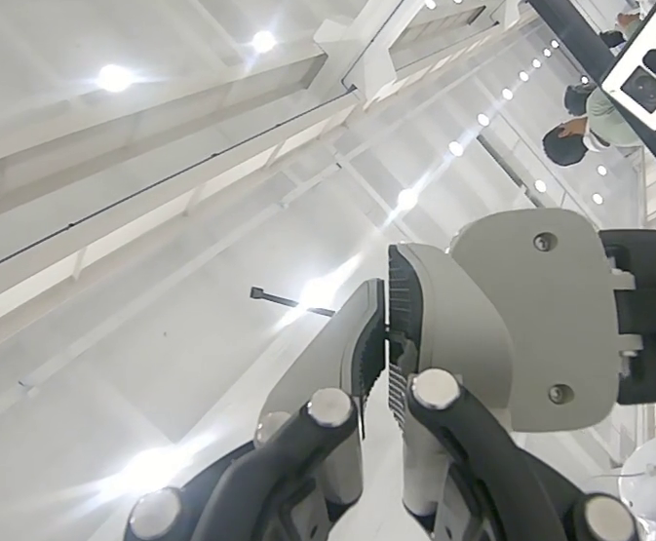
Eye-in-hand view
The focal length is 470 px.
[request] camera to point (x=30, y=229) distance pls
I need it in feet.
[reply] 13.8 ft
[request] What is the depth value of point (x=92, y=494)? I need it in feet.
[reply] 13.1 ft
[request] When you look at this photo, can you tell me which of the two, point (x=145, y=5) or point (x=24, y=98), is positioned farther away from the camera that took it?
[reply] Point (x=145, y=5)
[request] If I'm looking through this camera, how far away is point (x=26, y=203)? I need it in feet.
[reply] 14.1 ft
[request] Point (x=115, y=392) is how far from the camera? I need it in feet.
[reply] 13.8 ft
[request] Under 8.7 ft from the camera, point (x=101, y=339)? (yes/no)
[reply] No
